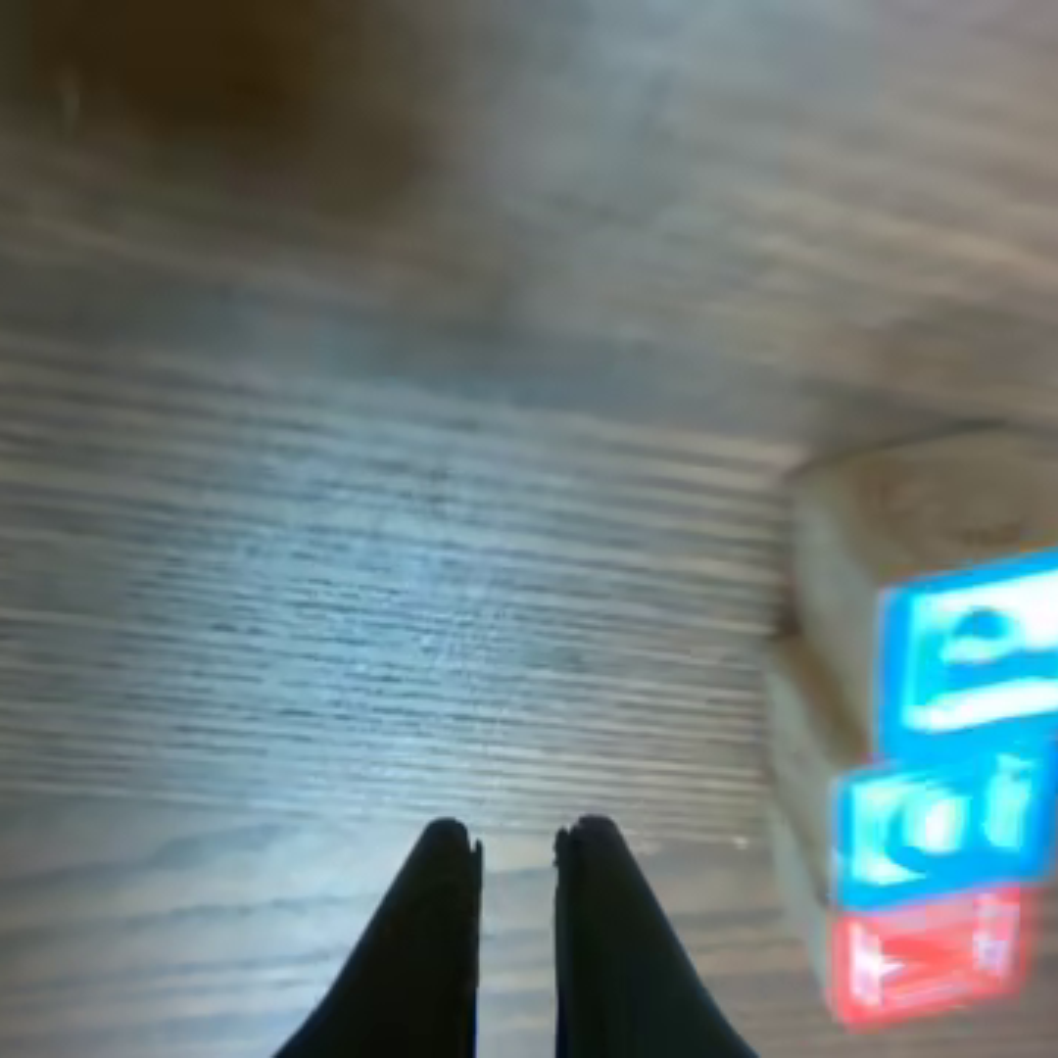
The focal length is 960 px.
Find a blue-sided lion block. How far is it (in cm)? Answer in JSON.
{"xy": [977, 542], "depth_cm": 11.4}
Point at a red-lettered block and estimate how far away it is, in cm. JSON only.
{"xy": [924, 956], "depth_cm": 14.7}
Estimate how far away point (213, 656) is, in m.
0.140
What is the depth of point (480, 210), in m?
0.110
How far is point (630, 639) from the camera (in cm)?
14.7
